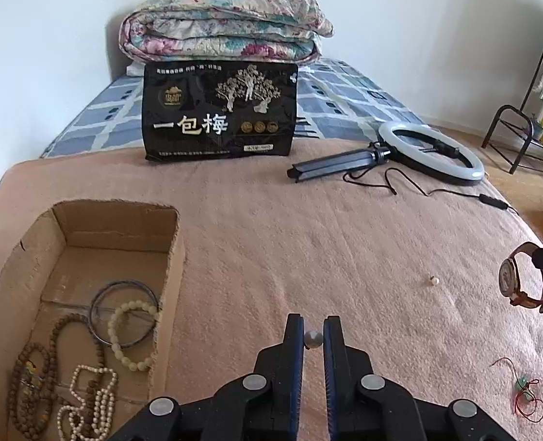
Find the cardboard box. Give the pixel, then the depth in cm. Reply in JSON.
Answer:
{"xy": [172, 272], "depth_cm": 23.0}

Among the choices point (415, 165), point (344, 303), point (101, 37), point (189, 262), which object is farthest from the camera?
point (101, 37)

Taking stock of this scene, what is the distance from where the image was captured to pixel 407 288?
29.8 cm

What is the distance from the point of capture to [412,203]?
0.425m

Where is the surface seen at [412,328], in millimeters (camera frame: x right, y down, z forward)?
(139, 107, 259)

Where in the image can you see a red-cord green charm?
(524, 386)

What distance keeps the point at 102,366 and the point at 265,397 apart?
0.209 m

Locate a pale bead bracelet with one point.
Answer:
[136, 330]

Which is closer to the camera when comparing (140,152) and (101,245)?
(101,245)

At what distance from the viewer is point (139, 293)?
26.4 centimetres

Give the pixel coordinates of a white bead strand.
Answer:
(85, 403)

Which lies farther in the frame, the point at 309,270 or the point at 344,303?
the point at 309,270

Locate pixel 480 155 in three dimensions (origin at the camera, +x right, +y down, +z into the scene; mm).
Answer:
(1283, -445, 1515)

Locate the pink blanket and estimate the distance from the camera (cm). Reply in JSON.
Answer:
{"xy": [359, 243], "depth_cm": 34.7}

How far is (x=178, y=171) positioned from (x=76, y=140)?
0.321 meters

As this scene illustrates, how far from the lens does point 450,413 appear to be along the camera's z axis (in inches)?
2.06

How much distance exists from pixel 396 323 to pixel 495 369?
129 millimetres

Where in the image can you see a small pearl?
[313, 340]

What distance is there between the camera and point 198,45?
88.2 cm

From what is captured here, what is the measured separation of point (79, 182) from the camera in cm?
39.2

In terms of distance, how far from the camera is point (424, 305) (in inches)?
11.05

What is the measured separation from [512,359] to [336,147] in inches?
17.31

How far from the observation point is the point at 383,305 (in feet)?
0.920
